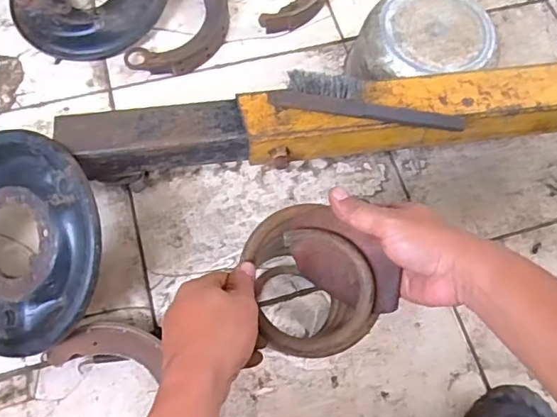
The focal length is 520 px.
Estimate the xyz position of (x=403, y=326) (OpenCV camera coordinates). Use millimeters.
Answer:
(172, 162, 725)

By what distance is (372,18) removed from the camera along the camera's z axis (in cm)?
78.0

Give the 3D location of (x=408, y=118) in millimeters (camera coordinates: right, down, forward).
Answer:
(154, -108, 621)

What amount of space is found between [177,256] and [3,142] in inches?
10.47

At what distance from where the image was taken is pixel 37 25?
0.849 meters

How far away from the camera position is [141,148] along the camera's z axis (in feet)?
2.058

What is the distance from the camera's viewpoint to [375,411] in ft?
2.237

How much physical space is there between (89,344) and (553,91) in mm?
682

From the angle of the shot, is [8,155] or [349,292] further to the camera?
[8,155]

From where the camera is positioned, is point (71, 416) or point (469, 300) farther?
point (71, 416)

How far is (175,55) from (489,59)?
48.1cm

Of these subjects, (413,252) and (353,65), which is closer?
(413,252)

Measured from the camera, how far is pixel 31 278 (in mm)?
642

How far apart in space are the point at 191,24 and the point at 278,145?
0.367 m

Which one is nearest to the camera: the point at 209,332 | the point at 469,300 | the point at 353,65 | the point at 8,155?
the point at 209,332

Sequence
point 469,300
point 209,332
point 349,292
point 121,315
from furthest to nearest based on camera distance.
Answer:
1. point 121,315
2. point 349,292
3. point 469,300
4. point 209,332

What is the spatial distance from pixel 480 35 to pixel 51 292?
2.229ft

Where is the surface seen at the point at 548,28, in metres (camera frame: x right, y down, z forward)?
(0.478, -0.321, 0.919)

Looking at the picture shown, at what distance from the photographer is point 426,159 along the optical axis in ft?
2.692

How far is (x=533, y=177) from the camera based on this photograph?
0.817 metres

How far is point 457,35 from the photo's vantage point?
751mm

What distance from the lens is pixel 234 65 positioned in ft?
2.912

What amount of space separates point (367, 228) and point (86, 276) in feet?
1.144
